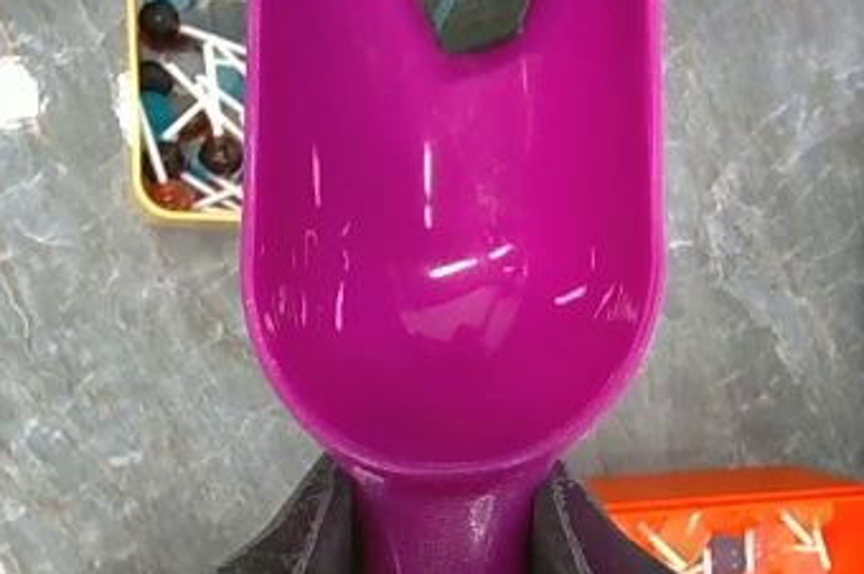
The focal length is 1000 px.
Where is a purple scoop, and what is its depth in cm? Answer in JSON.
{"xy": [456, 217], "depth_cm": 14.7}
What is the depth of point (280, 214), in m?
0.139
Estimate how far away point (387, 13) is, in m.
0.152
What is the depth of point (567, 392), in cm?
13.1
